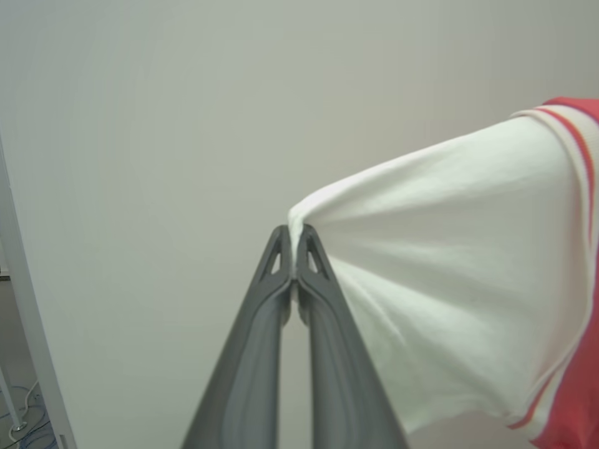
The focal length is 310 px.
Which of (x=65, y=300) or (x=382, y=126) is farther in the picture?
(x=65, y=300)

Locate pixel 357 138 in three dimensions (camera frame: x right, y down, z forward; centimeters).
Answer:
(5.9, -8.8, 31.2)

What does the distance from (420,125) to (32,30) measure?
0.413m

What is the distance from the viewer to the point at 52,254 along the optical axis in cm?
33.0

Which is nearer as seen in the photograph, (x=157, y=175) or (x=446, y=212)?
(x=446, y=212)

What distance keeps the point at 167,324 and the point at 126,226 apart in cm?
12.2

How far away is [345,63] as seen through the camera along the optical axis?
0.297 meters

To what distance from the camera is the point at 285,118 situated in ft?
1.004

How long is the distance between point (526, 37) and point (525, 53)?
0.70 inches

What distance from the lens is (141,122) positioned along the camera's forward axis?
0.304m

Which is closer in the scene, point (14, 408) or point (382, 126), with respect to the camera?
point (382, 126)

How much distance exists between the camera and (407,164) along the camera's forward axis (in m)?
0.130

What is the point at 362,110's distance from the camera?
1.004 feet

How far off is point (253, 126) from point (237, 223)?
10.3 centimetres

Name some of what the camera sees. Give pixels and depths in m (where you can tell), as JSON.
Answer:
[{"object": "pale wall panel", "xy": [165, 125], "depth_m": 0.305}, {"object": "garment", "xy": [507, 262]}]

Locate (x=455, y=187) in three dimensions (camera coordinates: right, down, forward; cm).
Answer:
(6.7, -1.6, 13.5)

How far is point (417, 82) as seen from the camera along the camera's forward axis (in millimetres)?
303

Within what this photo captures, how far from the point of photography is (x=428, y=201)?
0.133 metres
